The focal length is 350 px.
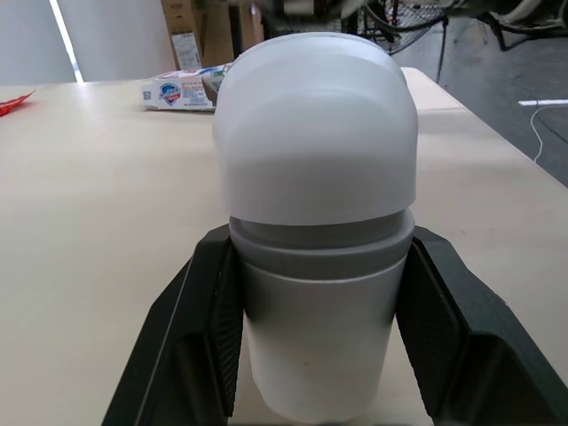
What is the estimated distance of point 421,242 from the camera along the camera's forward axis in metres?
0.076

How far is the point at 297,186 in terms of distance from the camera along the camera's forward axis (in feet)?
0.206

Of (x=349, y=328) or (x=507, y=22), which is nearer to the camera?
(x=349, y=328)

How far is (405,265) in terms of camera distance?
8.0 centimetres

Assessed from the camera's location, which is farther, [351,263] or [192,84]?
[192,84]

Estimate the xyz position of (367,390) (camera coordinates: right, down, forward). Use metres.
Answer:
(0.022, 0.049, 0.094)

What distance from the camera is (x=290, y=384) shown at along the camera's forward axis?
0.293 feet

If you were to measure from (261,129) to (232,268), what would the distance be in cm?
3.0

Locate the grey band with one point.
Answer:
[319,245]

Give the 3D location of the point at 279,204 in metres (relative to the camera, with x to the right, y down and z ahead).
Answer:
(-0.001, -0.001, 0.064)

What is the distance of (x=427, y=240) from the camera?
0.077 metres

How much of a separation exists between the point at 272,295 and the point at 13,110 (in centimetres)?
57.7

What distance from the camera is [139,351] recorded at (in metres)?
0.060

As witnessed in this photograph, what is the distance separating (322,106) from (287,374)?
65 mm

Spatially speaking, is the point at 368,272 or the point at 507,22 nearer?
the point at 368,272

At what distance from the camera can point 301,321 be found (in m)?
0.075

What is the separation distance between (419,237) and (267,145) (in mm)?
41

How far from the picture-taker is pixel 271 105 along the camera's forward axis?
6.4cm
